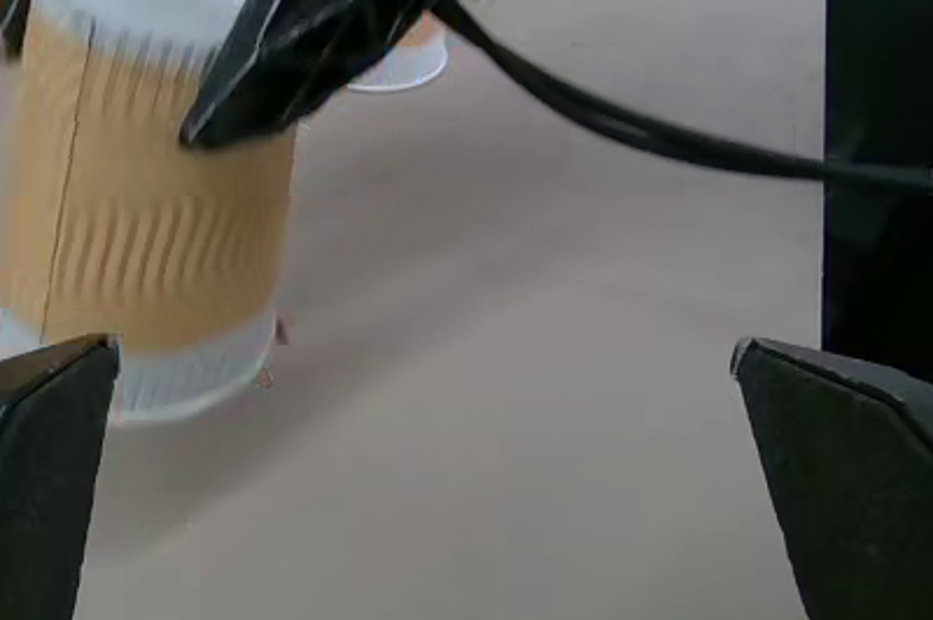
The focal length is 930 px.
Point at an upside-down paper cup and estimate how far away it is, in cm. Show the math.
Location: (134, 180)
Edges: (6, 165), (289, 200)
Span in pixels = √((289 − 6)² + (200 − 165)²) = 285 px
True span ≈ 5.9 cm
Depth = focal length × true span ÷ span in pixels = 930 × 5.9 ÷ 285 = 19.3 cm
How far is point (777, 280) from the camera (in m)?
0.323
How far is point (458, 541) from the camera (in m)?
0.245
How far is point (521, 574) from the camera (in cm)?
23.8
